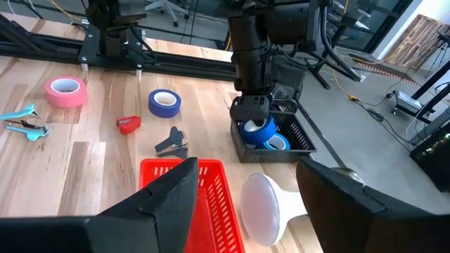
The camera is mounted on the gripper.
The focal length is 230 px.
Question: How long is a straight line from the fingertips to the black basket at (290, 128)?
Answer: I'd put it at 0.413 metres.

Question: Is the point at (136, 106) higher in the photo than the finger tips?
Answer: Yes.

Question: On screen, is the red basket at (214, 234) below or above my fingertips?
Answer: In the photo, the red basket at (214, 234) is below the fingertips.

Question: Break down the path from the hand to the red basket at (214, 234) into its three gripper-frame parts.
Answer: 0.031 metres left, 0.191 metres down and 0.142 metres forward.

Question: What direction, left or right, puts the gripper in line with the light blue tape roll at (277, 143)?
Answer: Confirmed: right.

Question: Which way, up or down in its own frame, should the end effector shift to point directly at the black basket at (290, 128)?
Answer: For pointing at the black basket at (290, 128), the required vertical shift in the gripper's own frame is down.

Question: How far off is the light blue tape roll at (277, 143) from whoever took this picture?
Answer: Depth: 0.479 metres.

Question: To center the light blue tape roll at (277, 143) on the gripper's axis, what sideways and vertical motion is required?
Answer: The gripper should go 0.088 metres right and 0.147 metres down.

